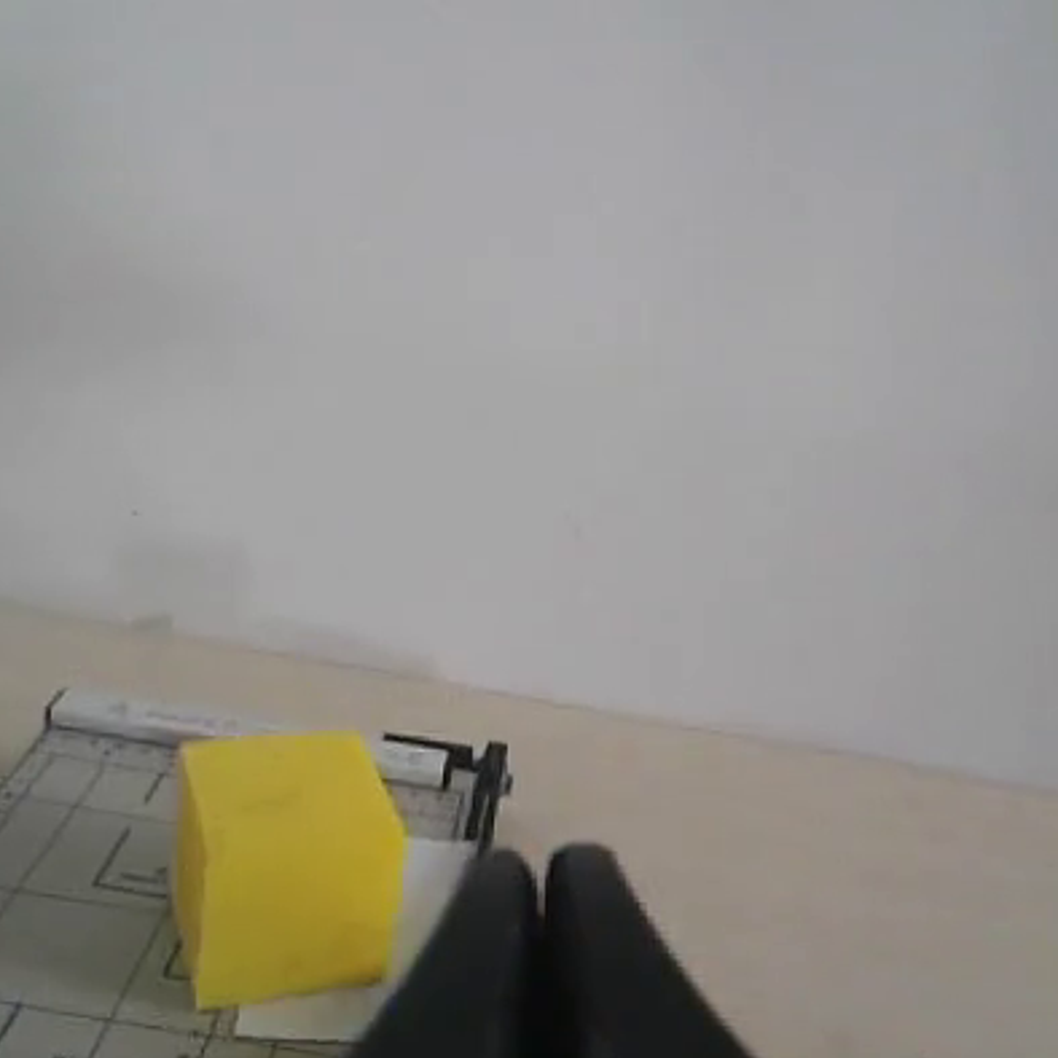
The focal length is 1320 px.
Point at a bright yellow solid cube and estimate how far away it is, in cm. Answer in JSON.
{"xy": [288, 887], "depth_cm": 40.2}
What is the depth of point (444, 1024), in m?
0.085
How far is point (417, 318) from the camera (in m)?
0.618
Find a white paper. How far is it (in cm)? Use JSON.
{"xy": [312, 1019], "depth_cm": 41.3}
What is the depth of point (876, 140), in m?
0.564
